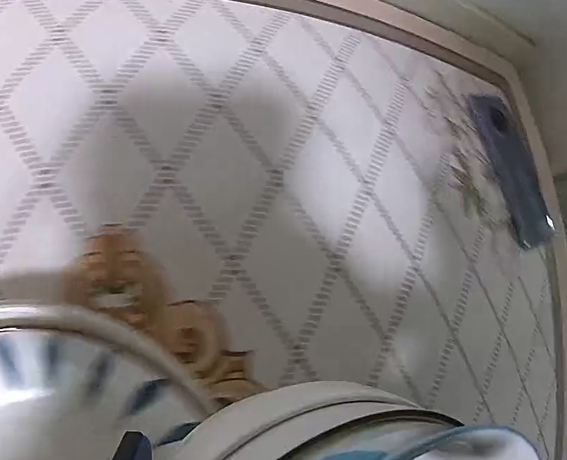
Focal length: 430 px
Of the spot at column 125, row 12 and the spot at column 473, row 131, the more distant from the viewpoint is the spot at column 473, row 131.
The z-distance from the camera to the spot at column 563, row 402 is 0.341 meters.
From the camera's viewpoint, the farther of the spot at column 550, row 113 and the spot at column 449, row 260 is the spot at column 550, row 113.
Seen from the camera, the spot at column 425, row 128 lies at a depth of 0.323 meters.
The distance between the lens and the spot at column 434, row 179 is 0.311 meters.
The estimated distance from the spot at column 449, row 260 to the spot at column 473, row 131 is 0.137 meters.
